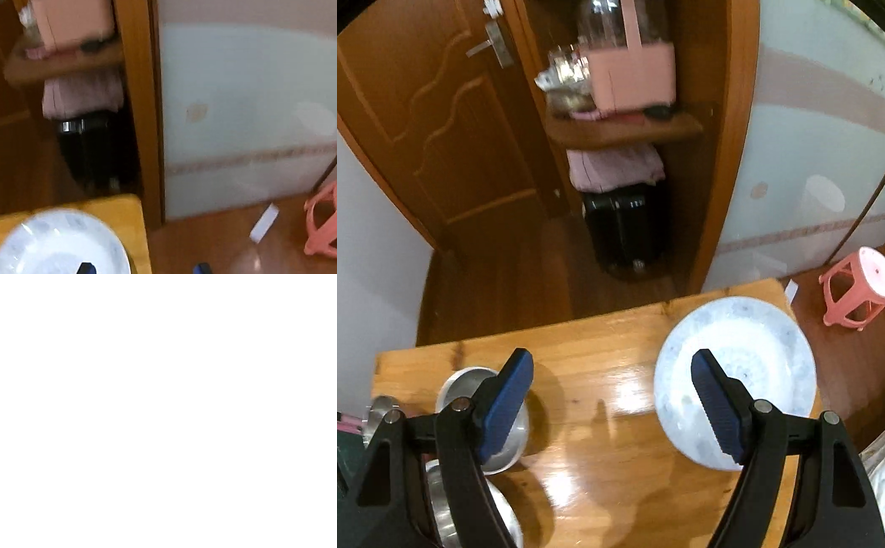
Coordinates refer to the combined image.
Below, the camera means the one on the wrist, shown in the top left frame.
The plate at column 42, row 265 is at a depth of 25.4 centimeters.
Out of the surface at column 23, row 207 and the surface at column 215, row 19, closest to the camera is the surface at column 215, row 19.
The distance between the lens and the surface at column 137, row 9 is 38.7 centimeters.
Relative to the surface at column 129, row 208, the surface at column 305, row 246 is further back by 59.0 centimeters.
